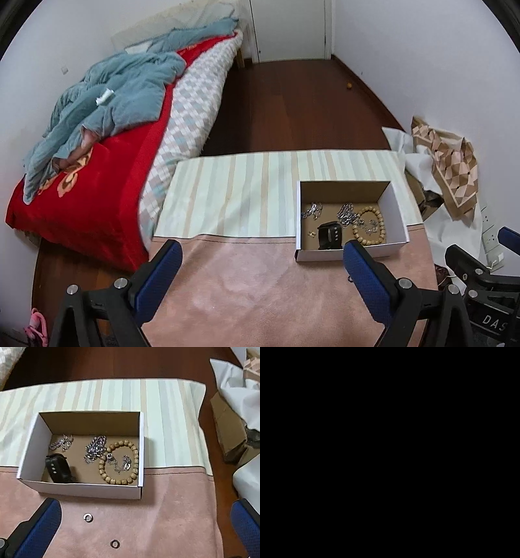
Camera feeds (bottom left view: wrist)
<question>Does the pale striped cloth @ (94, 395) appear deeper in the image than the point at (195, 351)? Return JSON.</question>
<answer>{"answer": false}</answer>
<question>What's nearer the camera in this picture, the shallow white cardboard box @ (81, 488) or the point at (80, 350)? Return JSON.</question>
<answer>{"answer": "shallow white cardboard box @ (81, 488)"}</answer>
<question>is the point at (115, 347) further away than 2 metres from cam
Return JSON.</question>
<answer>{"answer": false}</answer>
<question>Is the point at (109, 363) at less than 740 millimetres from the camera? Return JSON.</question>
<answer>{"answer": false}</answer>
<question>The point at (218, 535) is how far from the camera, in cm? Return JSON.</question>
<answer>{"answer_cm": 31.9}</answer>
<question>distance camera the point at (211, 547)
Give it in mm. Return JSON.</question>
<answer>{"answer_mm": 279}</answer>
